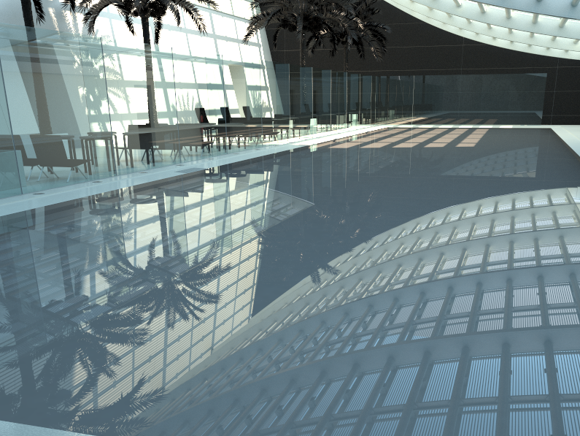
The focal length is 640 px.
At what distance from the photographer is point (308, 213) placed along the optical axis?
9262 millimetres

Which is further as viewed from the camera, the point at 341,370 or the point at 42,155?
the point at 42,155

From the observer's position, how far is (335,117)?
30.3m

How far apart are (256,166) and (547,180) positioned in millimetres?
6717

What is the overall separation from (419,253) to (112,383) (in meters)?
3.98

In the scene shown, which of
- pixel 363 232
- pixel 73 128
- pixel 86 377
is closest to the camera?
pixel 86 377

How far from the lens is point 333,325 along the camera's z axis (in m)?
4.54

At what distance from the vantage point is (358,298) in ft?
17.0

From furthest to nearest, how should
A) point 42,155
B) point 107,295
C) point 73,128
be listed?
point 73,128, point 42,155, point 107,295

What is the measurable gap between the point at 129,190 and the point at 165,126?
167 inches

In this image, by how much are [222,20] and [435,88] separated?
12.2m

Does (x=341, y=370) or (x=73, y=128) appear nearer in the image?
(x=341, y=370)

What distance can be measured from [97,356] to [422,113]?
3557 centimetres

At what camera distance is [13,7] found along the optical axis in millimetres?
20938

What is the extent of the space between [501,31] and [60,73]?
2397 centimetres

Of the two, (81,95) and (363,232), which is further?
(81,95)

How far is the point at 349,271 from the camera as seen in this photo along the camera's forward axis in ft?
19.8

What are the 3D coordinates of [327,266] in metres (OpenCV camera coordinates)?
(0.37, 0.47, 6.25)

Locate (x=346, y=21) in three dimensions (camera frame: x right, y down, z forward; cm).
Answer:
(237, -801, 2846)

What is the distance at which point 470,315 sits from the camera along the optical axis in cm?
469

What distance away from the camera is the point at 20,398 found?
3.44 metres

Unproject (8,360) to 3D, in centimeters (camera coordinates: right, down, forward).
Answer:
(-179, 90, 400)

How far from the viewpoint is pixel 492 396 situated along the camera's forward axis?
11.0ft
